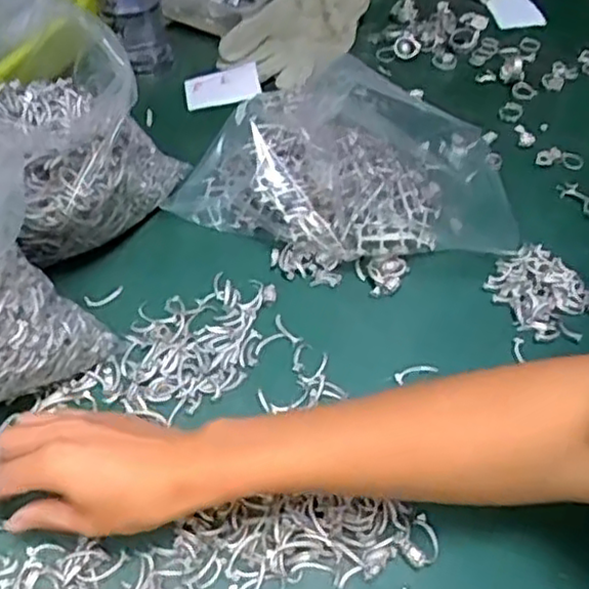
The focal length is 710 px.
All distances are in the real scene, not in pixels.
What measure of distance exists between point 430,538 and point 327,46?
20.33 inches

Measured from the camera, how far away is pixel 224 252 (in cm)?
58.1

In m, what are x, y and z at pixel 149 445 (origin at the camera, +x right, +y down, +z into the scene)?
(-0.078, 0.081, 0.389)

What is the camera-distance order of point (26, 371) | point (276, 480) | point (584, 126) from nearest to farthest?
point (276, 480) < point (26, 371) < point (584, 126)

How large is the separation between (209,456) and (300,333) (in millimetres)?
159

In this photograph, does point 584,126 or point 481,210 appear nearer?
point 481,210

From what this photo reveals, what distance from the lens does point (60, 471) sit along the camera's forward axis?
1.253ft

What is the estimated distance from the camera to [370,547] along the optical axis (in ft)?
1.382

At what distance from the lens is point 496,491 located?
364 millimetres

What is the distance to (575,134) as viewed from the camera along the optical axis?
25.23 inches

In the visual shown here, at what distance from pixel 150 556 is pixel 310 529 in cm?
9.5

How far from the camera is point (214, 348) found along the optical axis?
20.40 inches

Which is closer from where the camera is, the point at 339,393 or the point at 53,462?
the point at 53,462

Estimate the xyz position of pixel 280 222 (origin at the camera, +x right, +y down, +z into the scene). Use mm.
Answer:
(-11, -58, 569)

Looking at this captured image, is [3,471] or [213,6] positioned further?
[213,6]

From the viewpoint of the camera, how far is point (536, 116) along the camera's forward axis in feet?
2.171

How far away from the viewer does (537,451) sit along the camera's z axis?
348 mm

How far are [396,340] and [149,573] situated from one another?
0.222 meters

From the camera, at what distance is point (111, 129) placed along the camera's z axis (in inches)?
20.30

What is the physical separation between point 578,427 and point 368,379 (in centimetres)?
17.9

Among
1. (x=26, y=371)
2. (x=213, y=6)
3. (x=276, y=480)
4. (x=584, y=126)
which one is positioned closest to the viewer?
(x=276, y=480)

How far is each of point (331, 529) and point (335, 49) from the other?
509 mm

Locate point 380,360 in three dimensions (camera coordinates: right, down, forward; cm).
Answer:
(6.1, 4.6, 50.2)
